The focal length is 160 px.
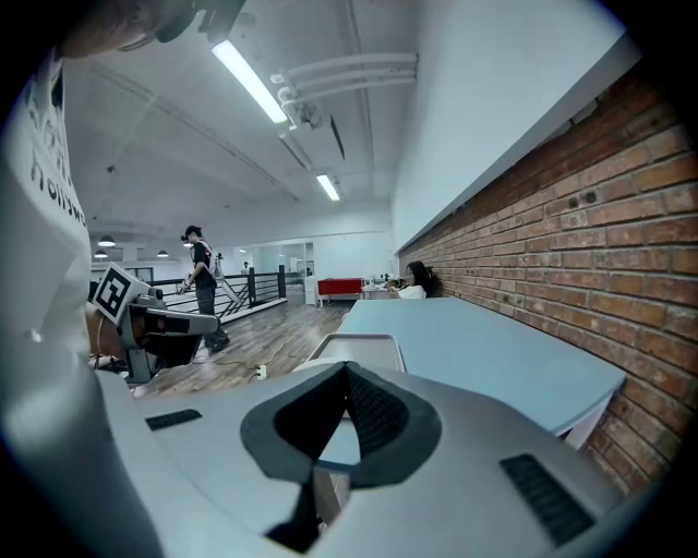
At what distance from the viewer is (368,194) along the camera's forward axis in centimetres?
430.4

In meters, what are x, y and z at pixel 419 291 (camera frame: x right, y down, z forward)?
(0.692, 0.097, 1.551)

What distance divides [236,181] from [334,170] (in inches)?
100.09

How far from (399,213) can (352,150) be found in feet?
4.770

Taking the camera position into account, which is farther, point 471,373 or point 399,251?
point 399,251

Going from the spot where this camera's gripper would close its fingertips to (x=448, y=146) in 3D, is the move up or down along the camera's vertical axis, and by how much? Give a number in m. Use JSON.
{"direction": "up", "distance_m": 0.921}

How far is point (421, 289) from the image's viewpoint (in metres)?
1.559

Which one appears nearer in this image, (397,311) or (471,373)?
(471,373)

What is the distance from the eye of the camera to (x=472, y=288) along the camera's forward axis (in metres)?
0.959

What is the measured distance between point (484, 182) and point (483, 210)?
8.09 inches

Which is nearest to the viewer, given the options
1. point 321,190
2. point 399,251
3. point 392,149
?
point 392,149

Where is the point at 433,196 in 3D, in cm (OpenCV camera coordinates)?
(71.8, -72.5, 122.2)

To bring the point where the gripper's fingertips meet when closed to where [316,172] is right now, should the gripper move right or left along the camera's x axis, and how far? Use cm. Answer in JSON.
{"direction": "left", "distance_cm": 72.4}

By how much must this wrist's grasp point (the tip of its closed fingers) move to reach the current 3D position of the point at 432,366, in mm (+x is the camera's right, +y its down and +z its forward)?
(220, 165, 263)

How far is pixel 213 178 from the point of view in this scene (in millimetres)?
2899

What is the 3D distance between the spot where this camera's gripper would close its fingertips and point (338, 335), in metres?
0.472

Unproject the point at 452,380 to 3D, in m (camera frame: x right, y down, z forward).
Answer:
(0.231, 0.223, 0.302)

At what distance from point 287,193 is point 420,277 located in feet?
14.781

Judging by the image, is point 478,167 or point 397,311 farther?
point 397,311

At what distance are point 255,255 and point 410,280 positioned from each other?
5491mm

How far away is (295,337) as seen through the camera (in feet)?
7.976

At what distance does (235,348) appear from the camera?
1987mm

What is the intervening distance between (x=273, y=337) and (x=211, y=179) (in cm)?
403.7

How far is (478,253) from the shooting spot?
0.881m

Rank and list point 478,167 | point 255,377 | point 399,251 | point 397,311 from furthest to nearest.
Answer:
1. point 399,251
2. point 255,377
3. point 397,311
4. point 478,167

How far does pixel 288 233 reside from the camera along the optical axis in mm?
5030

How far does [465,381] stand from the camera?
0.288 metres
